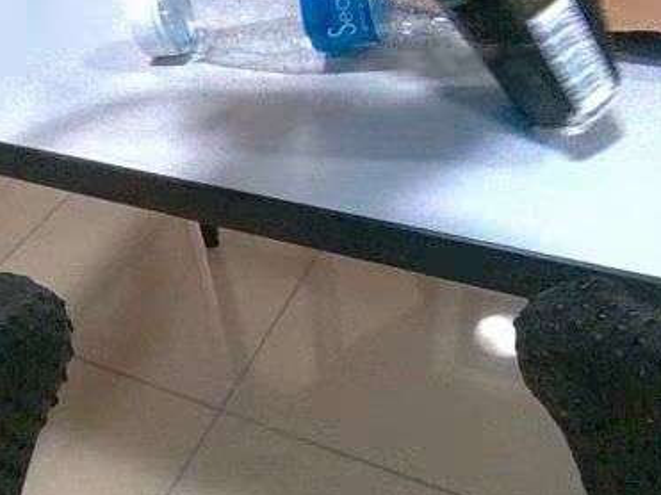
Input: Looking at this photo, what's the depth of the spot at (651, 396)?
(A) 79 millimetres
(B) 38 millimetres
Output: (A)
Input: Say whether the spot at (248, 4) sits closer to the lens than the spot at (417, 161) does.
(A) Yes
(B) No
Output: (B)
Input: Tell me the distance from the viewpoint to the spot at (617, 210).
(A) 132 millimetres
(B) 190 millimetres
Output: (B)
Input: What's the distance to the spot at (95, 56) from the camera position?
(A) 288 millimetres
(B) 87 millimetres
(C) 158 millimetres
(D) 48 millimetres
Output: (A)
